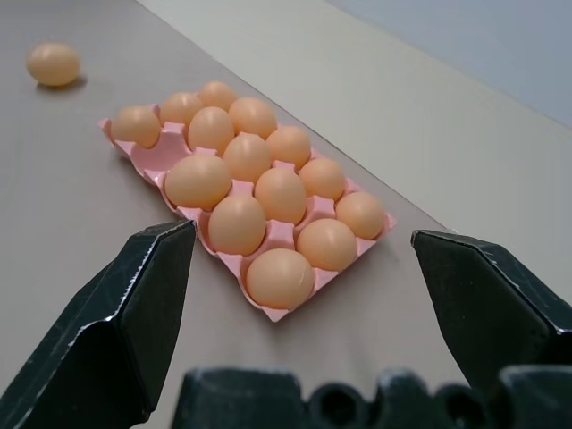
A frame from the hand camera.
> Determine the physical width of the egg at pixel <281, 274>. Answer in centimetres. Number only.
4.1
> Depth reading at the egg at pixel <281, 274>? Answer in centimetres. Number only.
20.8
